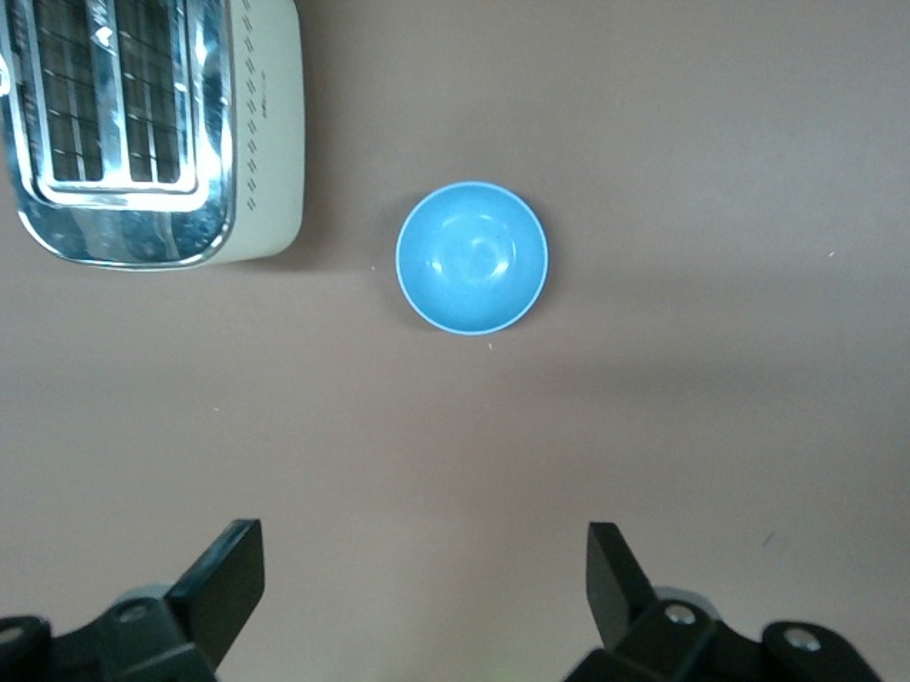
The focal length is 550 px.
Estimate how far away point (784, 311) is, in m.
0.55
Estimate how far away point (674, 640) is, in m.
0.10
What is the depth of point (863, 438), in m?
0.57
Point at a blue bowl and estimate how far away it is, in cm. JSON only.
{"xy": [472, 256], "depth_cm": 54.0}
